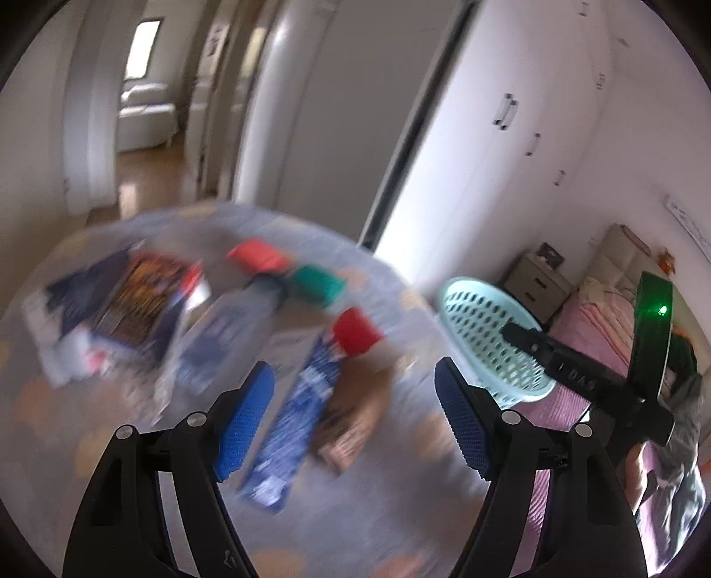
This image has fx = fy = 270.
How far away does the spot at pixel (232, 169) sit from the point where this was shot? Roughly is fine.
95 cm

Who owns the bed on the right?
I can't tell from the photo.

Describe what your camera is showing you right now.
Your gripper is over a table strewn with colourful packages and small items, in a home with tall white cabinets, a basket and a bed to the right and a doorway to another room at the back left.

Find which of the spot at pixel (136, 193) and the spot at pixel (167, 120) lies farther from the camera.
The spot at pixel (167, 120)

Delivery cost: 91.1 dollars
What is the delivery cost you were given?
The delivery cost is 91.1 dollars.

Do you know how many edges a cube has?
A cube has twelve edges.

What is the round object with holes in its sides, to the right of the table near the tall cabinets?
It is a pale teal plastic basket.

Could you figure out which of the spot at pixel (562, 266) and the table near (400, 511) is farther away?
The spot at pixel (562, 266)

